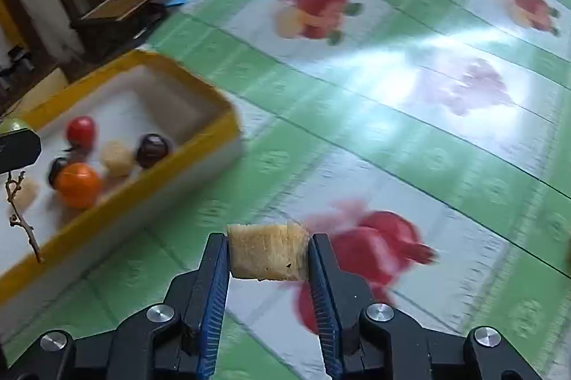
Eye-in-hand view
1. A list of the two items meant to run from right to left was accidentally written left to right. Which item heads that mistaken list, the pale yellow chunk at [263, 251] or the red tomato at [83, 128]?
the red tomato
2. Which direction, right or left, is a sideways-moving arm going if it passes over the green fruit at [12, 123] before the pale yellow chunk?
right
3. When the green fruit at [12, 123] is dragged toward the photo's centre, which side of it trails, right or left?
left
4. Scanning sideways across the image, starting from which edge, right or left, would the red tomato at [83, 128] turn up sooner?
left
